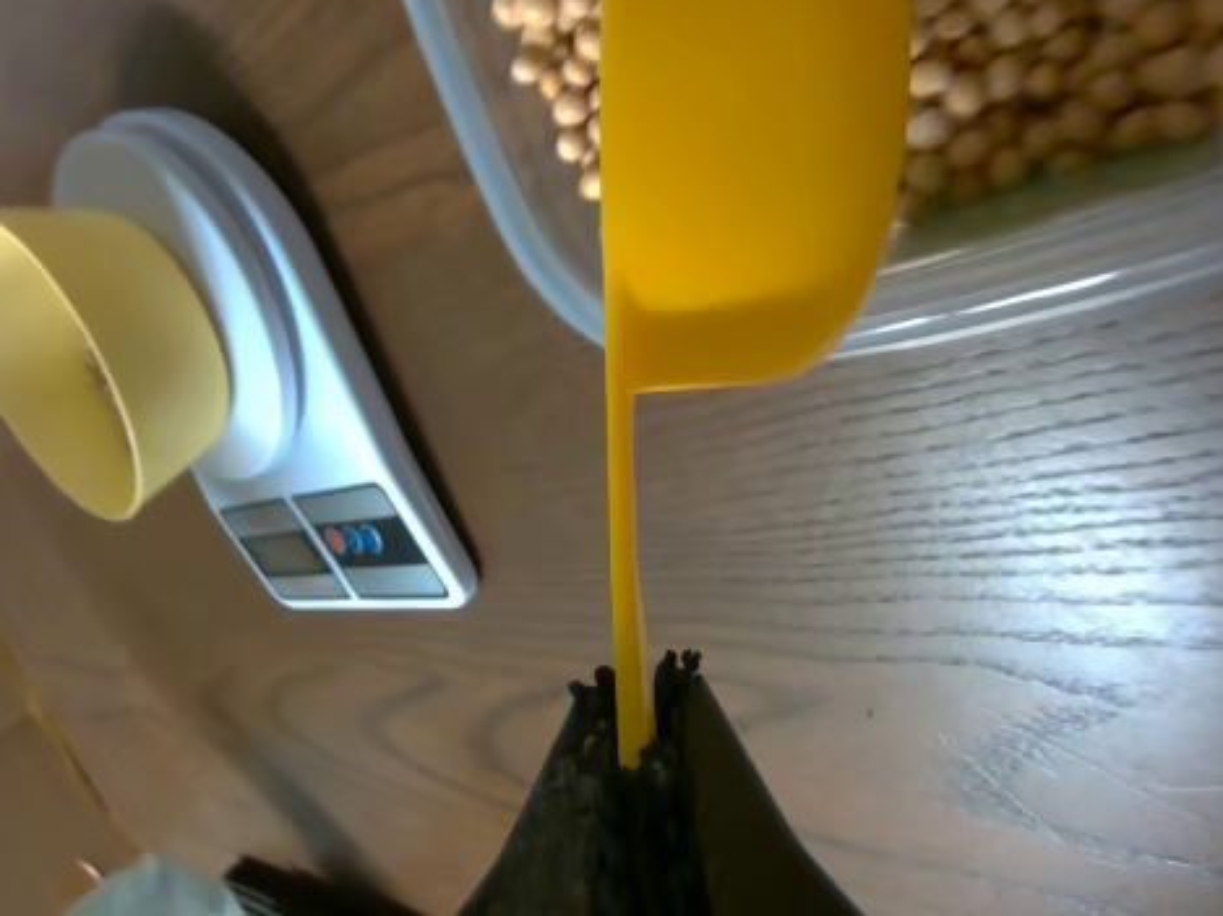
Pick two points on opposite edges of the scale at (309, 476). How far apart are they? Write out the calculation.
Real span ≈ 21.7 cm
Opposite edges: (125, 112), (382, 608)
Apparent span = √((382 − 125)² + (608 − 112)²) = 559 px
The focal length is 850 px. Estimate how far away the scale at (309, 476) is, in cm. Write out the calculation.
Distance = focal length × real span ÷ apparent span = 850 × 21.7 ÷ 559 = 33.0 cm
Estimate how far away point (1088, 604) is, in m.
0.204
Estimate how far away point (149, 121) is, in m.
0.303
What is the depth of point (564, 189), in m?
0.161
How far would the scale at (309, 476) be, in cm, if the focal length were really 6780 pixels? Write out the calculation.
Distance = focal length × real span ÷ apparent span = 6780 × 21.7 ÷ 559 = 263.2 cm
